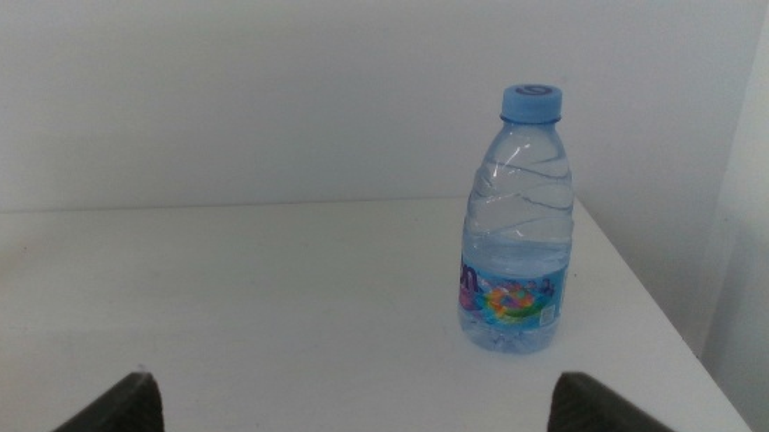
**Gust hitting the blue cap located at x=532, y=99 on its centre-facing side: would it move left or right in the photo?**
right

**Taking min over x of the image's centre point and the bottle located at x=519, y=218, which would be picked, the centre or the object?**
the centre

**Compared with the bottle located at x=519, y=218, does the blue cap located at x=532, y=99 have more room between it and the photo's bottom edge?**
yes

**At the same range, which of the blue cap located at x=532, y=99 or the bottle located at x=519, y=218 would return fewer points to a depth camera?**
the blue cap

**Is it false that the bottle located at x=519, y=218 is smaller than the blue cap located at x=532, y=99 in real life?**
yes

